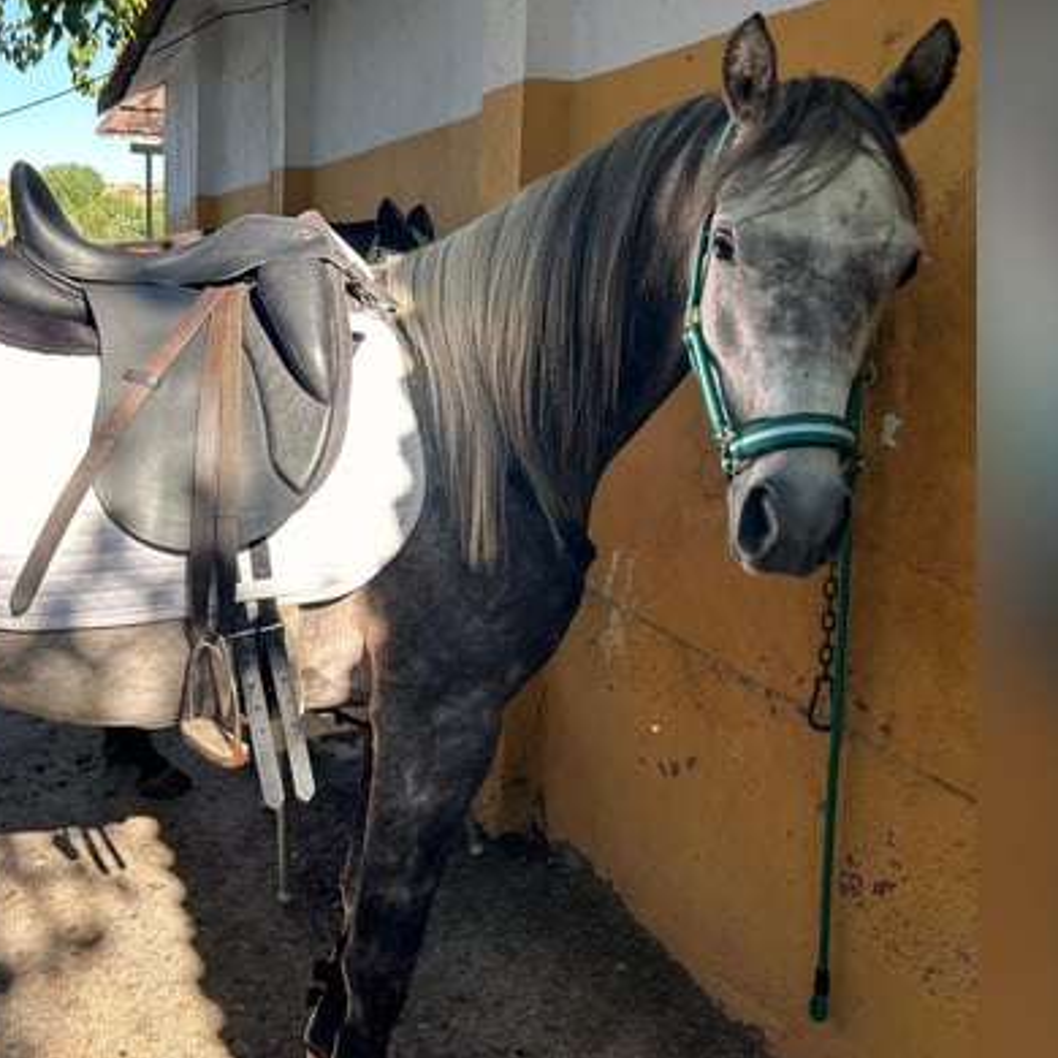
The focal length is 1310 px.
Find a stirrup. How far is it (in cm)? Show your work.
Location: (212, 706)
Endpoints: (204, 630), (223, 769)
Size in pixels = √((223 − 204)² + (769 − 630)²) = 140 px
True size ≈ 15.8 cm
Distance = focal length × true size ÷ size in pixels = 1310 × 15.8 ÷ 140 = 147.8 cm
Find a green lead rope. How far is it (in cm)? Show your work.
Location: (834, 709)
Endpoints: (817, 1018), (861, 373)
Size in pixels = √((861 − 817)² + (1018 − 373)²) = 646 px
True size ≈ 80.0 cm
Distance = focal length × true size ÷ size in pixels = 1310 × 80.0 ÷ 646 = 162.2 cm
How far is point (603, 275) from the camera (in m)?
1.40
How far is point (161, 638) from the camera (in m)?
1.43
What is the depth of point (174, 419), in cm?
140.4
